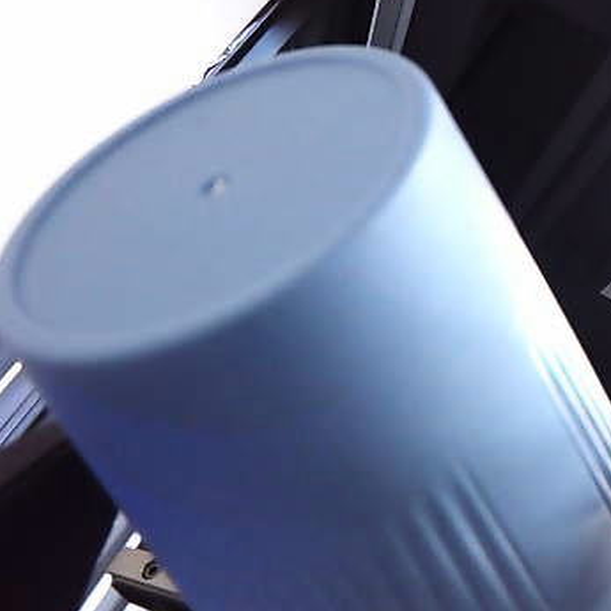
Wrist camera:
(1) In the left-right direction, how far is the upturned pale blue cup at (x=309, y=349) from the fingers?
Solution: 1.0 cm to the left
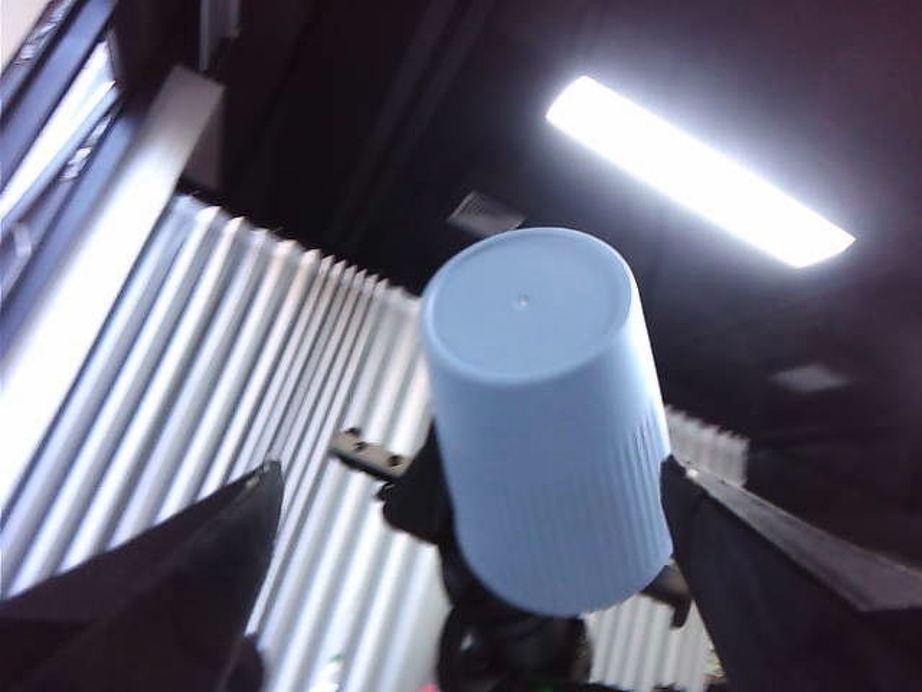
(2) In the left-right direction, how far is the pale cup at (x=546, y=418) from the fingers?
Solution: 1.8 cm to the right
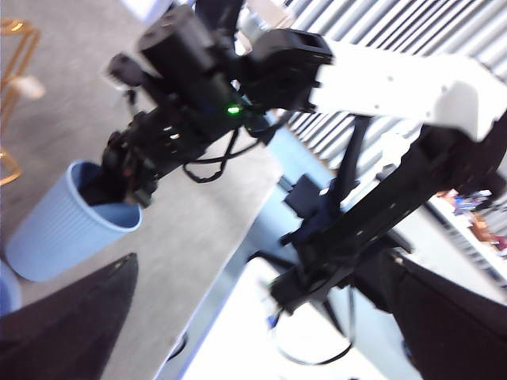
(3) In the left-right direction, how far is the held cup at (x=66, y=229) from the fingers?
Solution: 17.7 cm to the left
